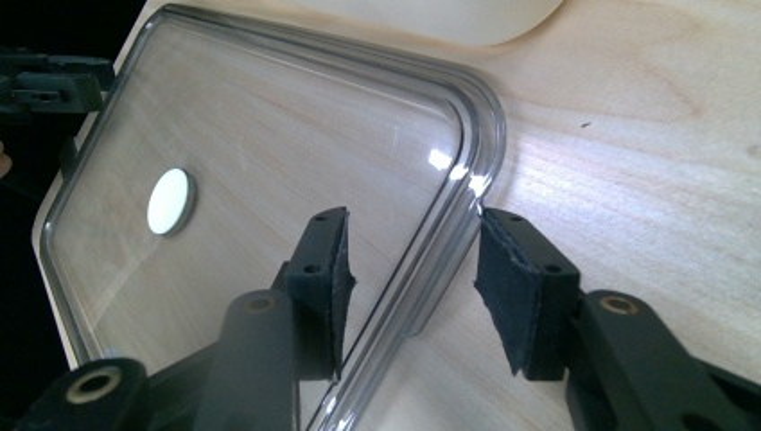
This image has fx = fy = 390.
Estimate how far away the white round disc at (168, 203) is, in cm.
20.1
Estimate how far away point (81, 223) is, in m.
0.268
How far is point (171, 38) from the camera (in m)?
0.258
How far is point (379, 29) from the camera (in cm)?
15.3
